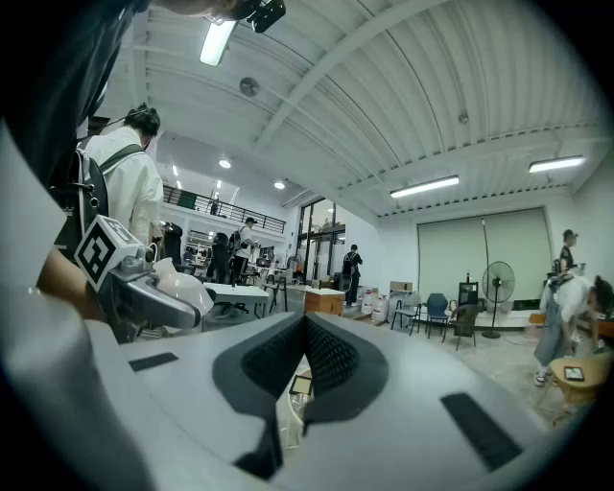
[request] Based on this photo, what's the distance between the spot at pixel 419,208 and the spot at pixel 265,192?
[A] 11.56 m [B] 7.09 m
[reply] [B] 7.09 m
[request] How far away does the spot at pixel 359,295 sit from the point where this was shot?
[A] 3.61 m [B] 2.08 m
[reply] [A] 3.61 m
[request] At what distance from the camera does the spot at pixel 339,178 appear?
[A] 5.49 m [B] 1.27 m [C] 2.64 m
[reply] [C] 2.64 m
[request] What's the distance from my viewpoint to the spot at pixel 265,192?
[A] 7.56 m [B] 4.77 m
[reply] [A] 7.56 m
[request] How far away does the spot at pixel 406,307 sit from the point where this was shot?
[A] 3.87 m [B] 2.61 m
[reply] [B] 2.61 m
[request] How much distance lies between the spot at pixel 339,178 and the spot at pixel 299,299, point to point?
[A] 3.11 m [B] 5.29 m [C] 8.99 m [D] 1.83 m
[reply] [A] 3.11 m
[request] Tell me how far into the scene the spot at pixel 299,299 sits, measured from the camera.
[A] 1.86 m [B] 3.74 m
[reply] [B] 3.74 m
